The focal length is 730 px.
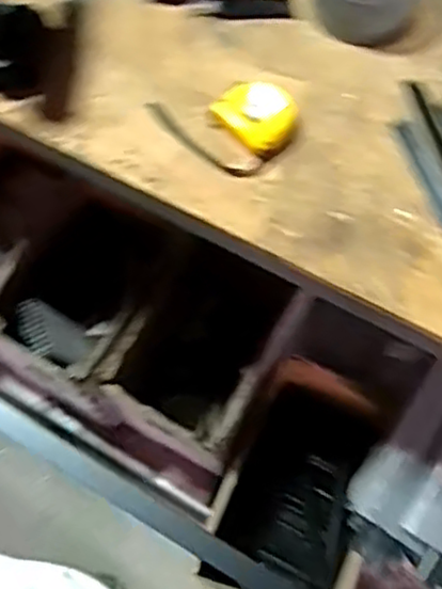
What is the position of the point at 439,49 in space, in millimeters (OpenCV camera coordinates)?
(226, -254, 741)

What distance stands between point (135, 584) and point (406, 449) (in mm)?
699

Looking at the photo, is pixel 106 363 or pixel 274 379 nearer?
pixel 106 363

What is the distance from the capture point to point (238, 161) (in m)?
0.696

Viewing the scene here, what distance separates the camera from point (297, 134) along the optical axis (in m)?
0.713

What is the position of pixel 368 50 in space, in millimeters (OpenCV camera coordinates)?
(155, -255, 747)

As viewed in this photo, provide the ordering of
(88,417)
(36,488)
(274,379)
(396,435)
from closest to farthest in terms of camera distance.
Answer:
(396,435) → (274,379) → (88,417) → (36,488)

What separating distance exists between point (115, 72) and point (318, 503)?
81.4 cm

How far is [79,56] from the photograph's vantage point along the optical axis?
756mm

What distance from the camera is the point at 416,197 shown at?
0.688 metres

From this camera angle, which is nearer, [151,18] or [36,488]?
[151,18]

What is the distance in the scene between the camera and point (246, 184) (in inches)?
27.42

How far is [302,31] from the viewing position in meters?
0.758

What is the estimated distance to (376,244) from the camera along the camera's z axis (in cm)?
66.9

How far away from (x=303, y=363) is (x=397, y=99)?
58.3 cm

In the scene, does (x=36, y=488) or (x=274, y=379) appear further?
(x=36, y=488)

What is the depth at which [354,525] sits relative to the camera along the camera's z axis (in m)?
1.009

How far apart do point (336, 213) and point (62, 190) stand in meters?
0.710

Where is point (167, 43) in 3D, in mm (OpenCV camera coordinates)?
(-57, -269, 757)

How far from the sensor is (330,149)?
27.84 inches

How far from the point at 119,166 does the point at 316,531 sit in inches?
30.91

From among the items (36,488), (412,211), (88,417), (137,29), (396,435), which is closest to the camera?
(412,211)

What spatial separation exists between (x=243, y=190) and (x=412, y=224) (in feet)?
0.522
